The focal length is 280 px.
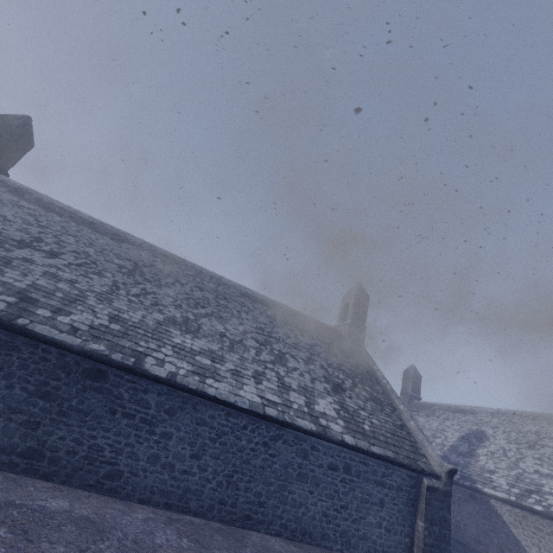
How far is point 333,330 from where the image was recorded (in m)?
17.8

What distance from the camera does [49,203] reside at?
553 inches

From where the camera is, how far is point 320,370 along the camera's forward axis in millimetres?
12672

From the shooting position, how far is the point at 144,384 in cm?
781

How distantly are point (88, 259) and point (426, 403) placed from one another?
106 ft

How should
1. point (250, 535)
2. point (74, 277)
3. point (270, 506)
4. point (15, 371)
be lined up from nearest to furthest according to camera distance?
point (15, 371)
point (250, 535)
point (270, 506)
point (74, 277)

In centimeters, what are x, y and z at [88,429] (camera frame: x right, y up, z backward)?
(-479, -391, -704)

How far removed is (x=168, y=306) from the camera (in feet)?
36.3

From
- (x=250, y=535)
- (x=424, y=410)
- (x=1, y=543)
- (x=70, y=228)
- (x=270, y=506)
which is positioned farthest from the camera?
(x=424, y=410)

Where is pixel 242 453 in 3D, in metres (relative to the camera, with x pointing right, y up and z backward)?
(-1.01, -5.24, -8.20)

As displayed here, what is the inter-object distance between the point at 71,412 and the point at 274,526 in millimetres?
6410

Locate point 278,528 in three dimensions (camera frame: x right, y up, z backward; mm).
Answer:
(62, -7241, -7949)

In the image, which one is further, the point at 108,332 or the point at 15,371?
the point at 108,332

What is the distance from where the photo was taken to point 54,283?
8961 mm

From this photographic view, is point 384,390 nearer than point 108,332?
No

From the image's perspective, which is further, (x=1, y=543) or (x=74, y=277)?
(x=74, y=277)

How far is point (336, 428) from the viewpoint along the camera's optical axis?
9742 millimetres

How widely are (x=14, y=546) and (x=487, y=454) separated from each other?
970 inches

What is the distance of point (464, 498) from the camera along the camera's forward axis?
667 inches

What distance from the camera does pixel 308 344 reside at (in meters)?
14.3

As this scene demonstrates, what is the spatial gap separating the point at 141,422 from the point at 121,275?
6204 mm

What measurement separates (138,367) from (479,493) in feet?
68.3

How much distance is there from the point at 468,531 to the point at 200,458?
1839cm
